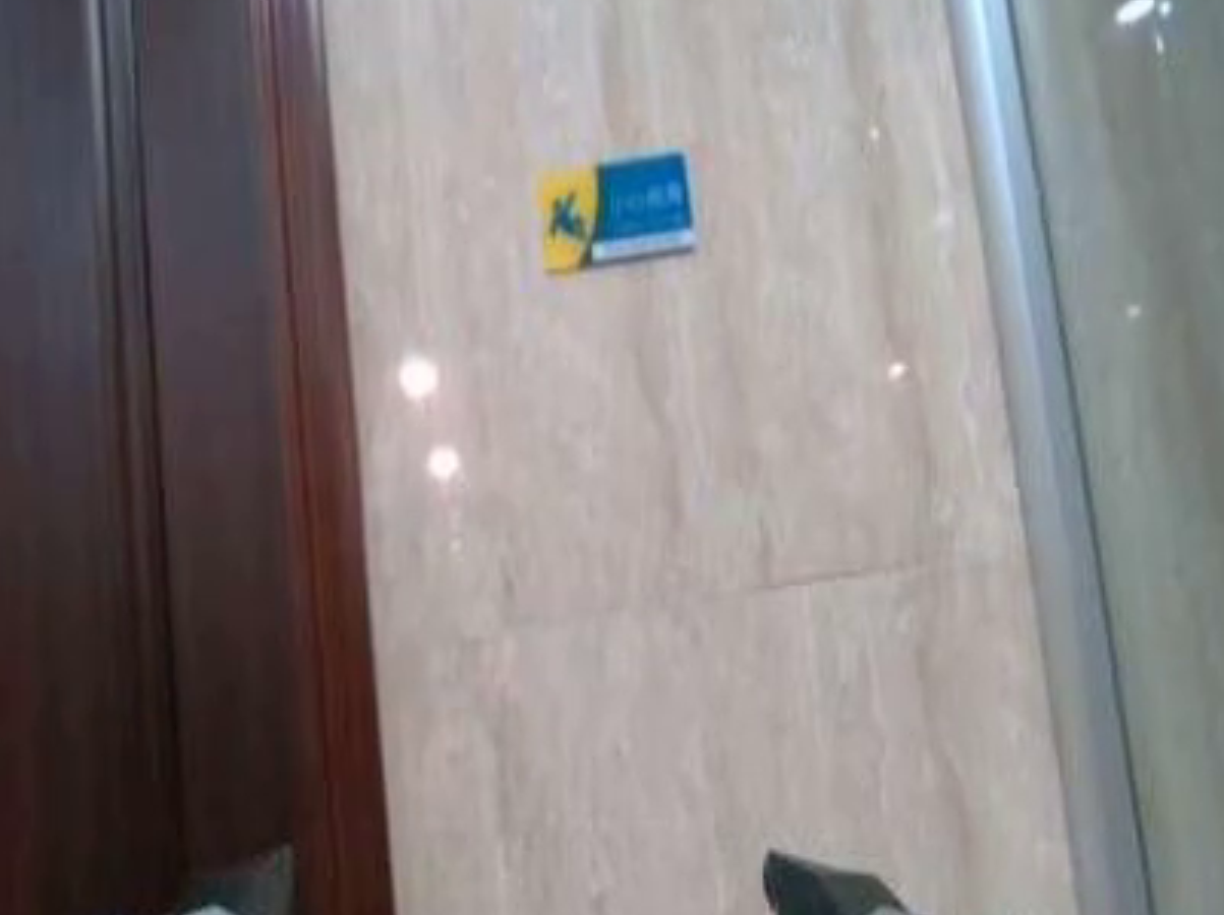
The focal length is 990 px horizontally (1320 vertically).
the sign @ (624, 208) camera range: 80.3 cm
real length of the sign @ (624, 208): 12.4 cm
